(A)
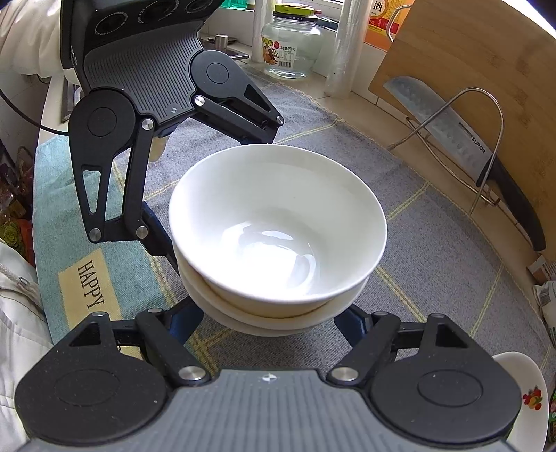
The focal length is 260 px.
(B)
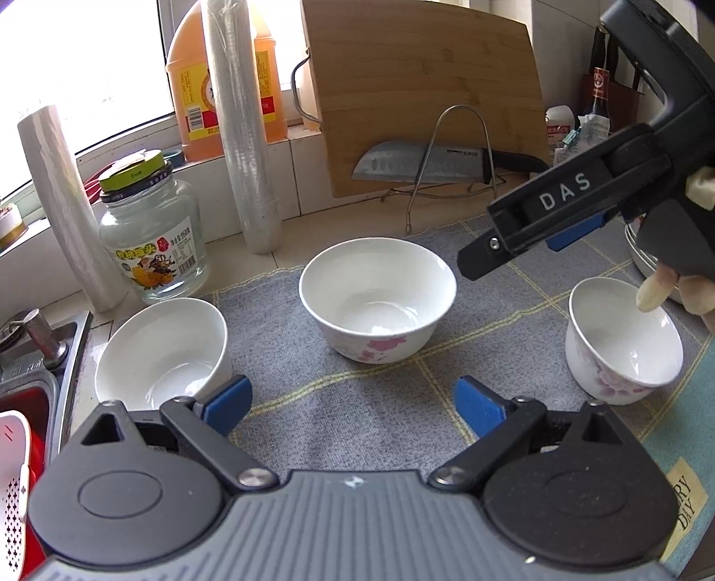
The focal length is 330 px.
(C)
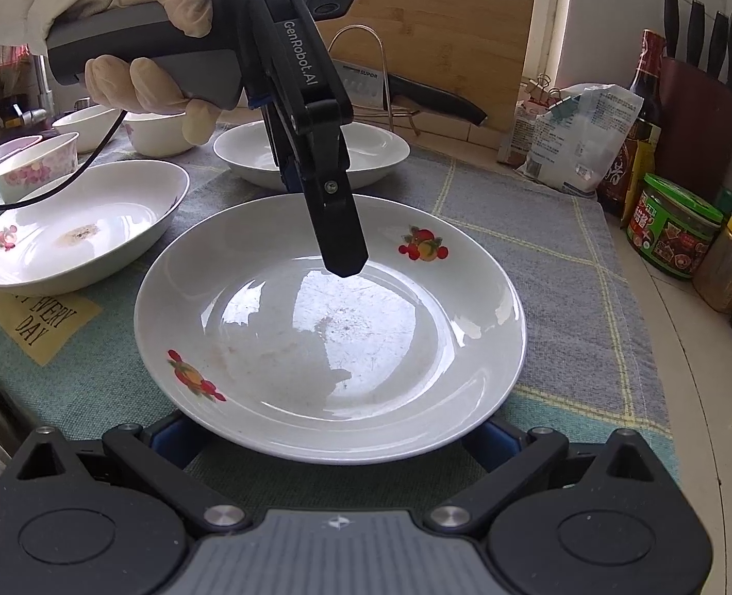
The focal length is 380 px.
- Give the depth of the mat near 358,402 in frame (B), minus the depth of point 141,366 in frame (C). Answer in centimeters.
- 6.1 cm
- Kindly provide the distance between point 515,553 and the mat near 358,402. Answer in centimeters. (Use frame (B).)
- 18.8 cm
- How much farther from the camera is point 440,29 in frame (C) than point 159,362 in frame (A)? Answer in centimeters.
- 31.9 cm
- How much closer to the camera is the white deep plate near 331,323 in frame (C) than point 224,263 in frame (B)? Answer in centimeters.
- 19.0 cm
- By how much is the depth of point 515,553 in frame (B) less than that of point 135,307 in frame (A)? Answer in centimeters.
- 13.9 cm
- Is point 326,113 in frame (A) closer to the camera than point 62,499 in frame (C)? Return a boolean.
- false
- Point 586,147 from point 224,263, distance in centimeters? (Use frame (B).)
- 58.6 cm
